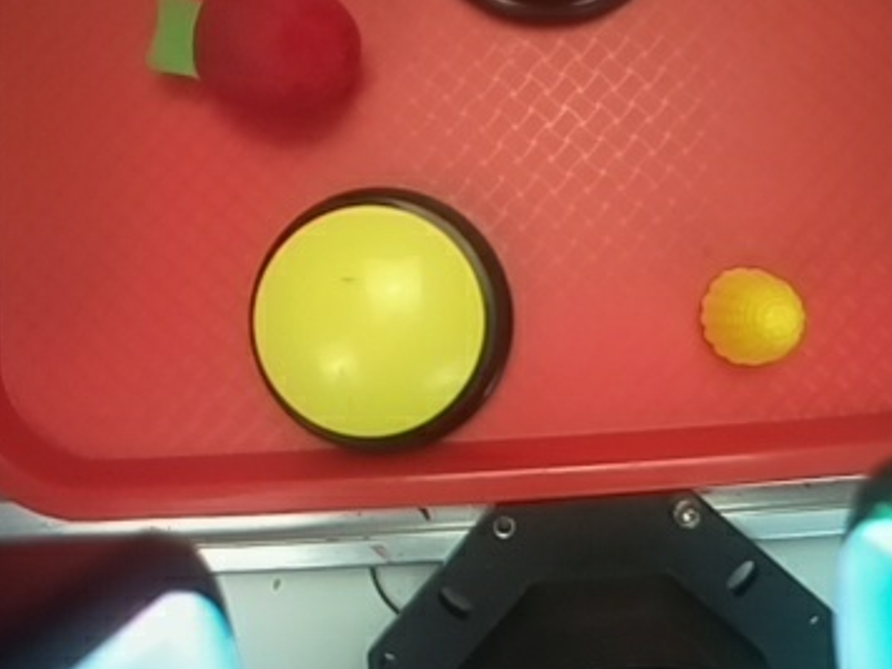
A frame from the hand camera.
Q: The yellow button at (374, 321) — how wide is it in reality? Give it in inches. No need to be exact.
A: 3
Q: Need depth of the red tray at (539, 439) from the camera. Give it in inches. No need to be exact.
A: 11
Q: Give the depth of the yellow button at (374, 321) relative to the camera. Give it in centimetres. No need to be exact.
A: 24
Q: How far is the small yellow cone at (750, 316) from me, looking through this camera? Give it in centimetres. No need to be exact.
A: 25
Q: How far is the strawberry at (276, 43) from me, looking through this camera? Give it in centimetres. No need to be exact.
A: 23
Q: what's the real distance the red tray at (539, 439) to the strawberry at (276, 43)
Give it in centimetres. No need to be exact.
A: 15
